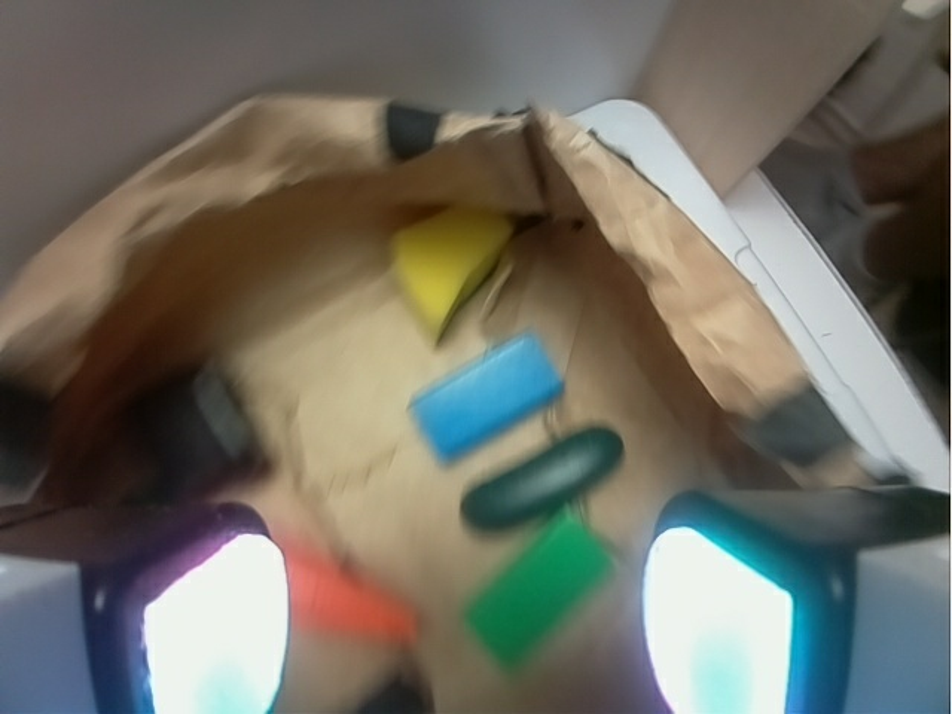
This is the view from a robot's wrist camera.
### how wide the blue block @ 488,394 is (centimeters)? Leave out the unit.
3.0

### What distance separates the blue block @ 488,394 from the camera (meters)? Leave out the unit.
0.196

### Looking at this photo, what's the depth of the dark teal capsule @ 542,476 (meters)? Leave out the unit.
0.184

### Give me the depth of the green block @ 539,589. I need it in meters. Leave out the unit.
0.178

